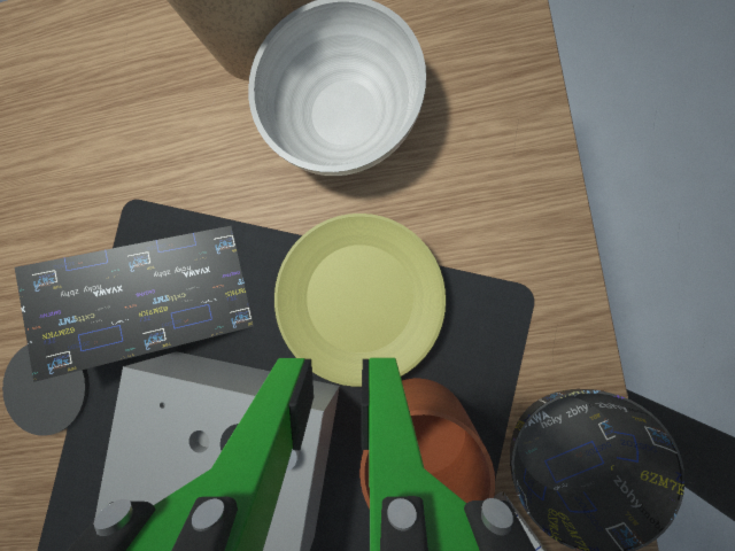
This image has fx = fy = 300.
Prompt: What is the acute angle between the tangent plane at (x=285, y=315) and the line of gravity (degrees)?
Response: 62

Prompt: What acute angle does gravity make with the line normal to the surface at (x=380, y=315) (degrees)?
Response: 0

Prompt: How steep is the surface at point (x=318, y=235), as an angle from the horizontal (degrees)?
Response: 27

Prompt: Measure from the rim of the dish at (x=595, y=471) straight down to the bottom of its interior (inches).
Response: 1.3

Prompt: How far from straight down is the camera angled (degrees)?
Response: 7

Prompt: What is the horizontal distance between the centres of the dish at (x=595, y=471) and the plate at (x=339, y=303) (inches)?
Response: 7.6

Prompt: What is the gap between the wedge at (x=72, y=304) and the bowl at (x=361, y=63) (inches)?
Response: 3.2

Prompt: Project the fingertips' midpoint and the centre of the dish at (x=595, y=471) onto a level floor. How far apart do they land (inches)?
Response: 6.7

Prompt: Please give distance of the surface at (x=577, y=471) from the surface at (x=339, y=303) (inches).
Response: 8.7

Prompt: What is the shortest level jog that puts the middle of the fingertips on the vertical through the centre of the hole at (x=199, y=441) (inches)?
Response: 5.7

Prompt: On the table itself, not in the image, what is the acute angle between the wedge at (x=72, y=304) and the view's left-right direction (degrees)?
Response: 14

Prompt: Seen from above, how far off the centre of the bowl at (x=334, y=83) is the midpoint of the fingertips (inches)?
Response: 7.3

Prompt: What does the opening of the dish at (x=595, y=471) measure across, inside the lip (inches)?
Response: 4.0

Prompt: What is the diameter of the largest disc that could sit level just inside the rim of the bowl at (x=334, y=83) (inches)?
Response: 5.0

